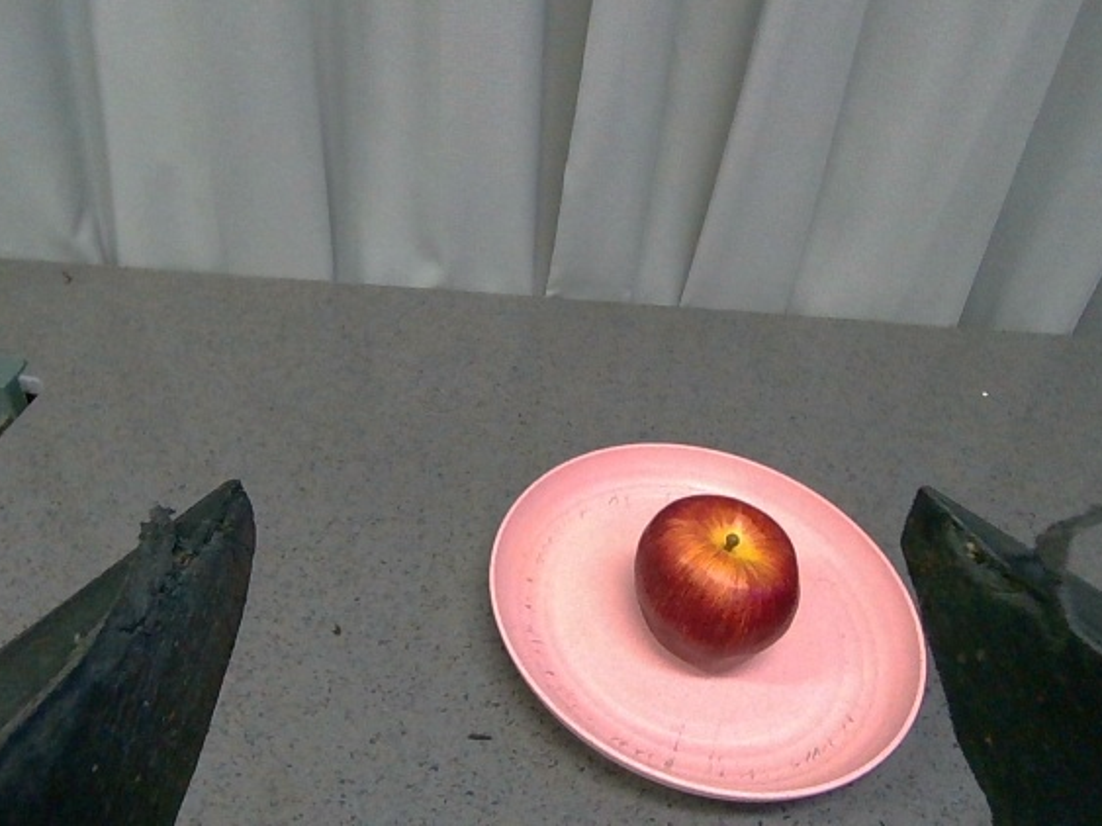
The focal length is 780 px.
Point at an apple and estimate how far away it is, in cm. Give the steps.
Location: (717, 562)
Edges: (717, 496), (717, 670)
Size in pixels = 670 - 496 = 174 px
Physical size ≈ 8.4 cm
Distance from the camera = focal length × physical size / size in pixels = 780 × 8.4 / 174 = 37.7 cm
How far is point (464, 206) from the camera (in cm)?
69.2
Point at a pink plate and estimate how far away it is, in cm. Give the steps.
Location: (821, 707)
Edges: (504, 520), (910, 723)
Size in pixels = √((910 - 504)² + (723 - 520)²) = 454 px
Physical size ≈ 22.2 cm
Distance from the camera = focal length × physical size / size in pixels = 780 × 22.2 / 454 = 38.1 cm
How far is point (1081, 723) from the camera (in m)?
0.072
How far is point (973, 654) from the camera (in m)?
0.085
